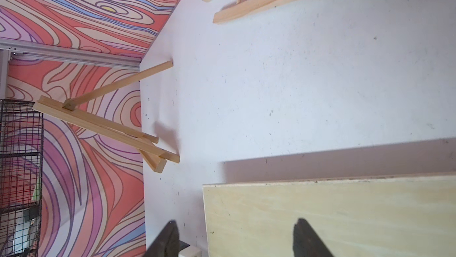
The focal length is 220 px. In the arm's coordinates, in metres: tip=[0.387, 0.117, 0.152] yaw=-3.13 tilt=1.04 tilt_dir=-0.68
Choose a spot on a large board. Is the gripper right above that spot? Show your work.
Large board: pixel (447, 239)
Going straight down, the gripper lands at: (367, 190)
Error right in the picture ≈ 0.044 m
Error up in the picture ≈ -0.020 m
Picture right, in the arm's axes = (cos(yaw), sin(yaw)) = (cos(-3.13), sin(-3.13)) = (-1.000, -0.012)
Picture up, in the arm's axes = (-sin(yaw), cos(yaw)) = (0.012, -1.000)
Move = error right * picture right + error up * picture up = 0.044 * (-1.000, -0.012) + (-0.020) * (0.012, -1.000) = (-0.044, 0.019) m
Target = tip + move = (0.387, 0.117) + (-0.044, 0.019) = (0.343, 0.136) m
Distance to move = sqrt((-0.044)^2 + 0.019^2) = 0.048 m
Lined up (within 0.02 m)? 0.048 >= 0.02, so no
